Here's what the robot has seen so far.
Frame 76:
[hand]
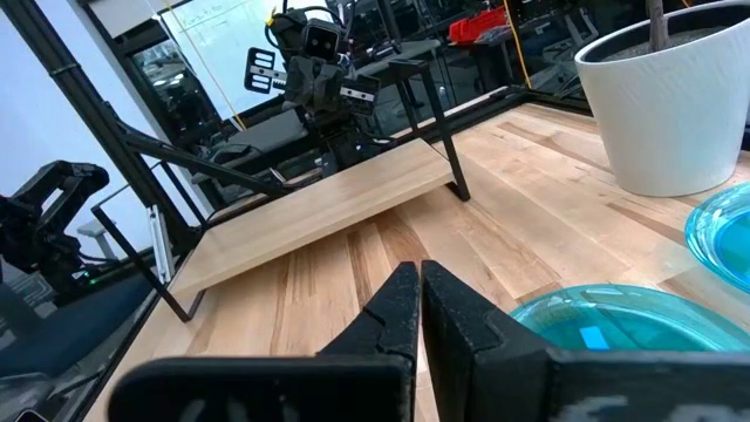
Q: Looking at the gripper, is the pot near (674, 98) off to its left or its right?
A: right
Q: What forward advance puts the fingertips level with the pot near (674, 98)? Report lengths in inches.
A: about 8.4 inches
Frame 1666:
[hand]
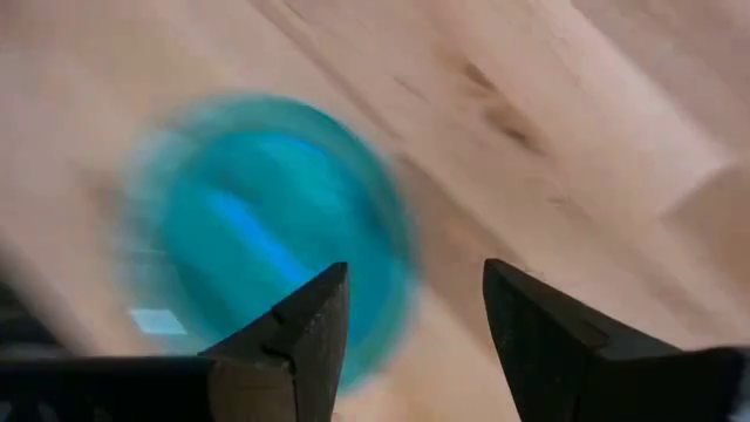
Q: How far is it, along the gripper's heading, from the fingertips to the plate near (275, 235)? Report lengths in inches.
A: about 3.2 inches
